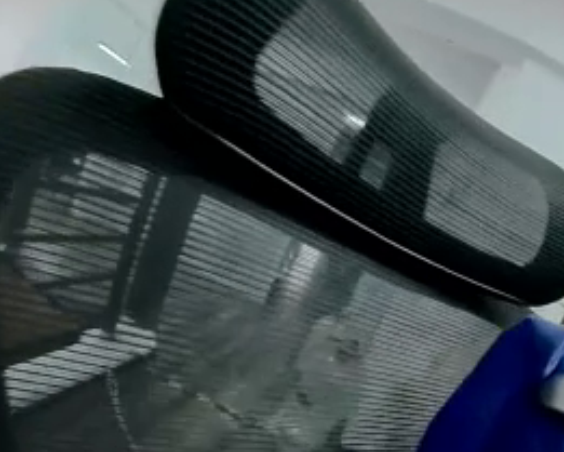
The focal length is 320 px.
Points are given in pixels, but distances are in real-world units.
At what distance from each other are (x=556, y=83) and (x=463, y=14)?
0.52 meters

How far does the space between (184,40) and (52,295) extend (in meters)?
0.13

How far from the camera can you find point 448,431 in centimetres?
15.6

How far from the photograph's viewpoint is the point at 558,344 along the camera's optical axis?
0.14 metres

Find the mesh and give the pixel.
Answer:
(145, 325)

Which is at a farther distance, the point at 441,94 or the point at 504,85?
the point at 504,85

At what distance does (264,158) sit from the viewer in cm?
17.4

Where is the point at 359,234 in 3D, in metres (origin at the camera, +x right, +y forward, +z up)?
(0.049, 0.206, -0.005)

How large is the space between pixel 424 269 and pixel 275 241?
0.381ft

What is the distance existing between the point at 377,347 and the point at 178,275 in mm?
143

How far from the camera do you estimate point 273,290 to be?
19.2 cm

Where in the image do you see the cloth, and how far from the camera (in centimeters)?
[511, 399], 14.2 centimeters

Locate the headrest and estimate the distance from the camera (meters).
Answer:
[359, 130], 0.193 meters

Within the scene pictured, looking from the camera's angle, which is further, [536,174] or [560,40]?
[560,40]

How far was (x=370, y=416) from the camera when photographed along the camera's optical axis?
0.21m

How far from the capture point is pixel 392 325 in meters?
0.22

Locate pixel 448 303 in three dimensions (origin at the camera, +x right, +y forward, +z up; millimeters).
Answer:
(138, 242, -61)

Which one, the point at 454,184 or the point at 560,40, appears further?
the point at 560,40

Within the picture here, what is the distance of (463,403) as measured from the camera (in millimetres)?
160

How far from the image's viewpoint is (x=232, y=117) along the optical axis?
0.530 ft
